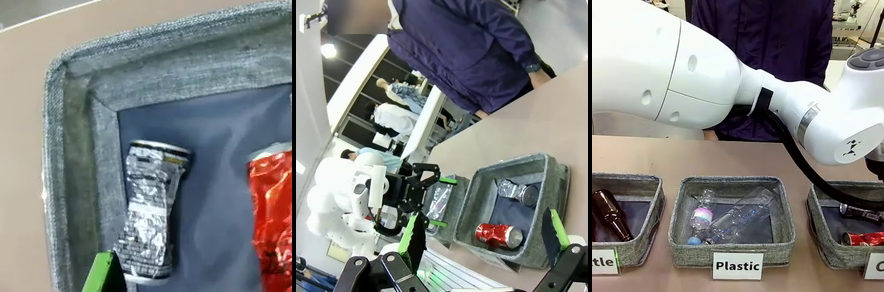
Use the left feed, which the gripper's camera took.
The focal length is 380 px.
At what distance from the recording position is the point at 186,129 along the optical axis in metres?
0.320

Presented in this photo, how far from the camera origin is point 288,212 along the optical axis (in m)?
0.229

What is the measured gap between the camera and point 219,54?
30.1cm

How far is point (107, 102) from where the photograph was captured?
34.0 centimetres

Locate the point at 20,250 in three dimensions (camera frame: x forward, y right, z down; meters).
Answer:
(0.382, -0.135, 0.110)

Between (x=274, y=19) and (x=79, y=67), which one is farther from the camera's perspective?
(x=79, y=67)

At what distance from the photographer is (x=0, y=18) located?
5.007 ft

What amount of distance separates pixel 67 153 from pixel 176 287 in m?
0.145

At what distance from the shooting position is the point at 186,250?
0.993 ft

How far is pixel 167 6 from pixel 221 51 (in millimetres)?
84

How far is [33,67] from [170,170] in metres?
0.218

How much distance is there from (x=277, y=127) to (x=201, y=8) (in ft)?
0.437

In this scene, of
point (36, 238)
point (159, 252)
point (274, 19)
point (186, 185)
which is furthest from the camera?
point (36, 238)

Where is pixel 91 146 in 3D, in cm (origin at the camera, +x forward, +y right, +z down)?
(34.2, -5.0, 0.1)

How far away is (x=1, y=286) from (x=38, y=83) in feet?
0.748

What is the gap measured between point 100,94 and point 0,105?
0.155 m

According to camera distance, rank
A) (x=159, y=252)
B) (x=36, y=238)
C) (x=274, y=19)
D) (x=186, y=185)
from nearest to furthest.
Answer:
(x=274, y=19) → (x=159, y=252) → (x=186, y=185) → (x=36, y=238)

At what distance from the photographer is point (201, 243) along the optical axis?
0.982ft

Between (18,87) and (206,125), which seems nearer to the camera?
(206,125)

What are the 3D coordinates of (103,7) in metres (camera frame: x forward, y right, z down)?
(0.368, -0.044, -0.140)

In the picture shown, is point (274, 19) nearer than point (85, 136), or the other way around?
point (274, 19)

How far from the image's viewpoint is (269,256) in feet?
0.767

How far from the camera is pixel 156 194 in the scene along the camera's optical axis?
0.289m
